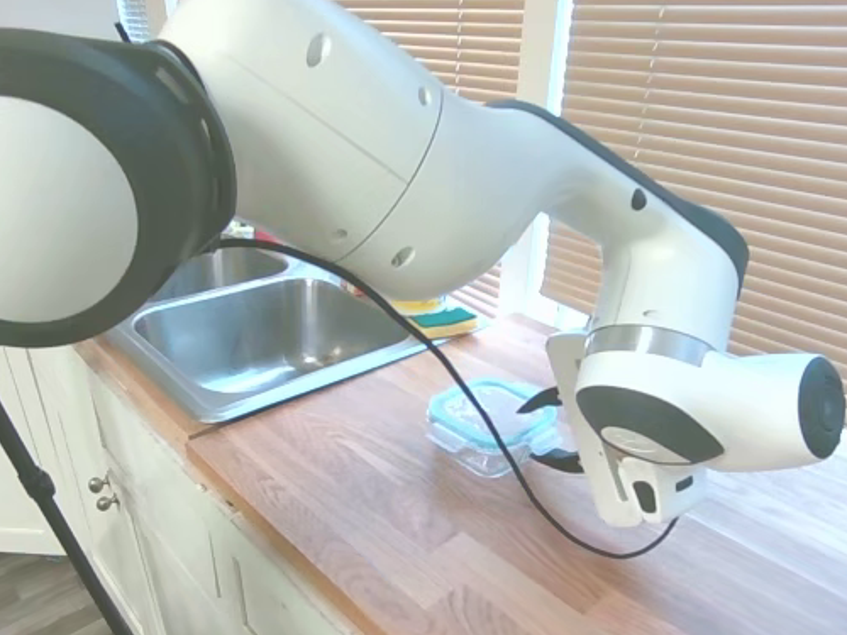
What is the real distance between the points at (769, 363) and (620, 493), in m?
0.221
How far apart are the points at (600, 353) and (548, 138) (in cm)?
15.8
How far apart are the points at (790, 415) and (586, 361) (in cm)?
12.8
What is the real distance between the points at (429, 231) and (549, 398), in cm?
42.8
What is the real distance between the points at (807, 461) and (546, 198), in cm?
26.4
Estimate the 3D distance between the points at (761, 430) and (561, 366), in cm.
23.3
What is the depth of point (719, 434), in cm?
44.8
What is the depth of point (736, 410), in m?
0.432
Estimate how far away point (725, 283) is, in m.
0.458
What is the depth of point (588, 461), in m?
0.650
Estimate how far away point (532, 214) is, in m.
0.335
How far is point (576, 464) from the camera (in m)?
0.680
